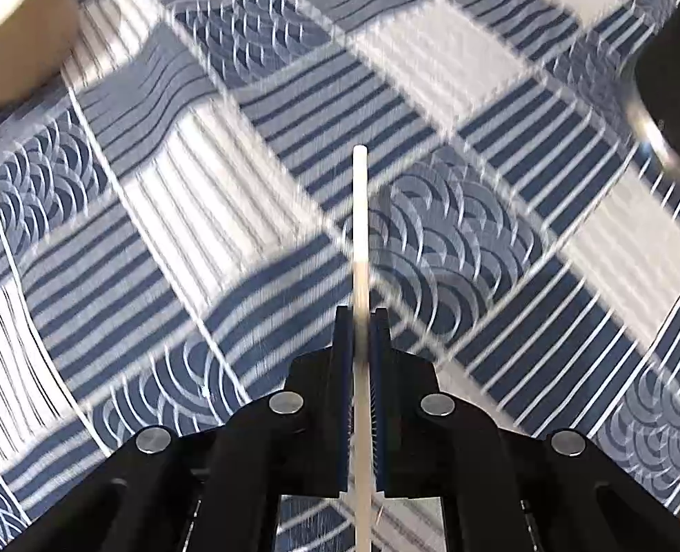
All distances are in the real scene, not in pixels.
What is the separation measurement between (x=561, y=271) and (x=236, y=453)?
0.536ft

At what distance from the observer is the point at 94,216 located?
0.577ft

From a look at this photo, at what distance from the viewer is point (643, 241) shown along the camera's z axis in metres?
0.179

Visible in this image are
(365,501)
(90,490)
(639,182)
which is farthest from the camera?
(639,182)

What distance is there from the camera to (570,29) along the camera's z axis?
0.209 m

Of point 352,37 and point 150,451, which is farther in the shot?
point 352,37

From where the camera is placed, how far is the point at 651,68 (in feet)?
0.568

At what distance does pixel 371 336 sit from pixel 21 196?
19.8 centimetres

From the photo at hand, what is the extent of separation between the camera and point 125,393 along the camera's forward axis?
0.523 feet

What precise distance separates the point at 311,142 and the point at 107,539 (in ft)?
0.569

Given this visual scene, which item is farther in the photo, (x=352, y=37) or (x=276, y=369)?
(x=352, y=37)

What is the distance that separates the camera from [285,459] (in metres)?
0.072

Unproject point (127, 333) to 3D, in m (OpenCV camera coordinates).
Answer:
(-0.091, 0.027, 0.165)

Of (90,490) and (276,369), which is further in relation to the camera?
(276,369)

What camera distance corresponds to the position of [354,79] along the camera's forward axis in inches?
7.69

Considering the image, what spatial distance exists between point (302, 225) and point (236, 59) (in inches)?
3.92

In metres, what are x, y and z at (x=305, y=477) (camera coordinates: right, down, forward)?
(-0.006, 0.036, 0.069)

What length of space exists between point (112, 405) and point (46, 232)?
90mm

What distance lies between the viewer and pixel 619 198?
184mm

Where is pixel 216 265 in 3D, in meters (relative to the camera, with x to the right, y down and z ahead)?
(-0.051, -0.003, 0.172)

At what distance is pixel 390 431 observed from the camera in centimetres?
7.5

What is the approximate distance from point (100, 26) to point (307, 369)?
25.1 cm

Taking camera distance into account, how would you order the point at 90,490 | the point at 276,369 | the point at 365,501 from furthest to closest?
the point at 276,369 > the point at 365,501 > the point at 90,490
